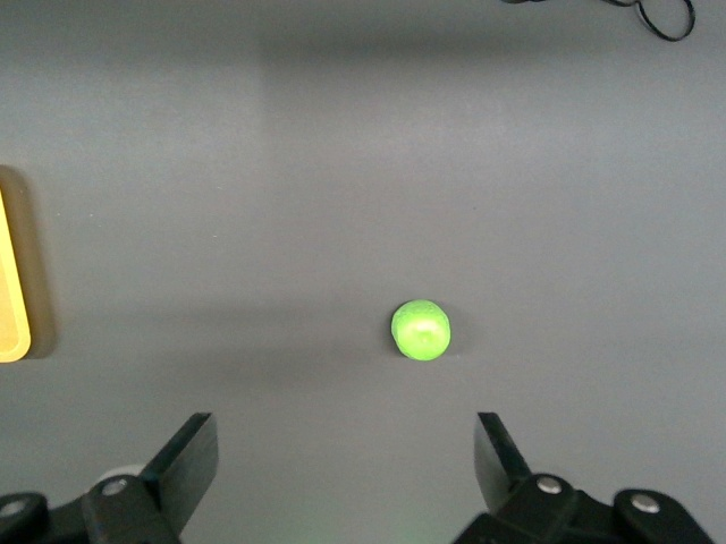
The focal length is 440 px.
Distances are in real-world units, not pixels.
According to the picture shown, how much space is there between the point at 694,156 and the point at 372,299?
0.455m

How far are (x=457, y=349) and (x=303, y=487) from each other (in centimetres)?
31.4

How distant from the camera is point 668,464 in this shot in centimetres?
64.6

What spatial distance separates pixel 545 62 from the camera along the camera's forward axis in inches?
21.18

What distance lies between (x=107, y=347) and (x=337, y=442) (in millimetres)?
355

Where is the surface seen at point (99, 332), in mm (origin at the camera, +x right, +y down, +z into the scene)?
(-374, 83, 611)

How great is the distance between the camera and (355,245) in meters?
0.584

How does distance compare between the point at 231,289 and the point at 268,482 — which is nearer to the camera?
the point at 231,289

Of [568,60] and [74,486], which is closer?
[568,60]

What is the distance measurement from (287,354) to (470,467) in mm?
319

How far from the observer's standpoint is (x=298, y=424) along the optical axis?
636mm

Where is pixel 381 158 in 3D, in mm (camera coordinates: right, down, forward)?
(20, -148, 561)

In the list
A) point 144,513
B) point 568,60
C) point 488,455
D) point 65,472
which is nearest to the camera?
point 144,513

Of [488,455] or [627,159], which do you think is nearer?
[488,455]

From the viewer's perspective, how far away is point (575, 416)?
0.631m

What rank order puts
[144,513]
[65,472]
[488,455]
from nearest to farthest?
[144,513] < [488,455] < [65,472]

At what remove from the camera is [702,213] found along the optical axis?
57.2 centimetres

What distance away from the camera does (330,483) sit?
2.151 ft

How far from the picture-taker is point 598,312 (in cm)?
60.0

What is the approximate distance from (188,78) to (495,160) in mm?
399

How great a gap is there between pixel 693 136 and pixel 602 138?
11.5 centimetres

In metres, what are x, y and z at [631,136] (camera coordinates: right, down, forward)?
(0.338, -0.175, 0.554)

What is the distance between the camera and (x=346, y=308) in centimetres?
60.1
